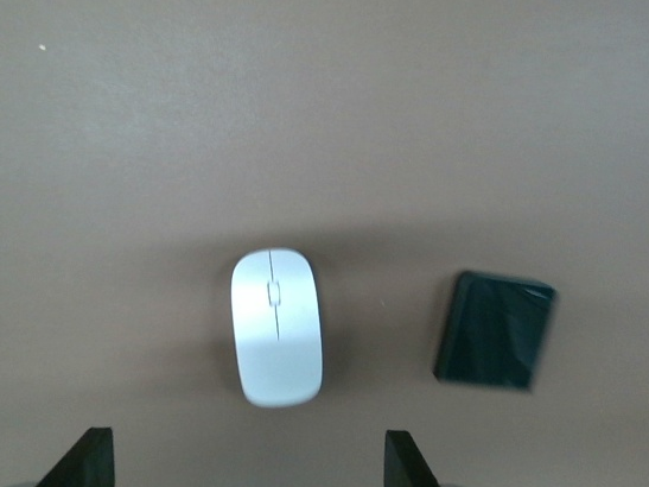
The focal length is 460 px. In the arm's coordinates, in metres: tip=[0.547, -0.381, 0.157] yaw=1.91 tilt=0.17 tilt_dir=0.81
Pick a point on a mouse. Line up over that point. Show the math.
Mouse: pixel (277, 326)
Spot straight below the gripper: (246, 308)
Error right in the picture ≈ 0.021 m
Error up in the picture ≈ -0.014 m
Picture right, in the arm's axes = (cos(yaw), sin(yaw)) = (cos(1.91), sin(1.91)) = (-0.333, 0.943)
Picture up, in the arm's axes = (-sin(yaw), cos(yaw)) = (-0.943, -0.333)
Move = error right * picture right + error up * picture up = 0.021 * (-0.333, 0.943) + (-0.014) * (-0.943, -0.333) = (0.006, 0.024) m
Target = tip + move = (0.547, -0.381) + (0.006, 0.024) = (0.553, -0.357) m
Distance to move = sqrt(0.006^2 + 0.024^2) = 0.025 m
Already lined up (within 0.02 m)? 0.025 >= 0.02, so no
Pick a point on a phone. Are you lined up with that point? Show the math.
Phone: pixel (492, 330)
Spot straight below the gripper: (246, 308)
Error right in the picture ≈ 0.179 m
Error up in the picture ≈ -0.029 m
Picture right, in the arm's axes = (cos(yaw), sin(yaw)) = (cos(1.91), sin(1.91)) = (-0.333, 0.943)
Picture up, in the arm's axes = (-sin(yaw), cos(yaw)) = (-0.943, -0.333)
Move = error right * picture right + error up * picture up = 0.179 * (-0.333, 0.943) + (-0.029) * (-0.943, -0.333) = (-0.032, 0.178) m
Target = tip + move = (0.547, -0.381) + (-0.032, 0.178) = (0.515, -0.203) m
Distance to move = sqrt((-0.032)^2 + 0.178^2) = 0.181 m
Lined up (within 0.02 m)? 0.181 >= 0.02, so no
